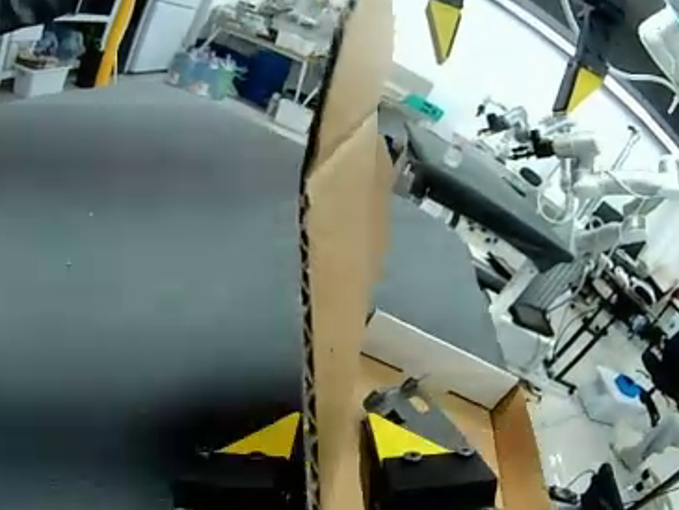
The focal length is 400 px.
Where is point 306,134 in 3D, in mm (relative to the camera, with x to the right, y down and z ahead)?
(-340, -1234, 3895)

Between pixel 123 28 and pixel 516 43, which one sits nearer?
pixel 123 28

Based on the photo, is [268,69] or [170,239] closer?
[170,239]

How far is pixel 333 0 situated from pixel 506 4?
82.94 inches

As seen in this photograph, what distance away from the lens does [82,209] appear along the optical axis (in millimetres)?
271

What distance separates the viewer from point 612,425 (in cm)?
200.9

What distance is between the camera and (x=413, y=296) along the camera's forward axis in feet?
1.327

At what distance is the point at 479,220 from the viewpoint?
4.292ft

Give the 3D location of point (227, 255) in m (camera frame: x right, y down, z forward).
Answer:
(-0.092, 0.000, 0.314)

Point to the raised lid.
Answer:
(343, 209)

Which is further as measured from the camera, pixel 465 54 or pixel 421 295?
pixel 465 54

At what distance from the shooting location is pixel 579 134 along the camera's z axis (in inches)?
48.10

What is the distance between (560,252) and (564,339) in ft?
3.620

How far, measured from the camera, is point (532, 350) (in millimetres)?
1746

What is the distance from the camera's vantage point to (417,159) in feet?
4.509

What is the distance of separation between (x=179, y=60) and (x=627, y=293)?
402.2 cm

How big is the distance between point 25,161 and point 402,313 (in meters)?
0.398

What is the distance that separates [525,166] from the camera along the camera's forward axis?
13.079 feet
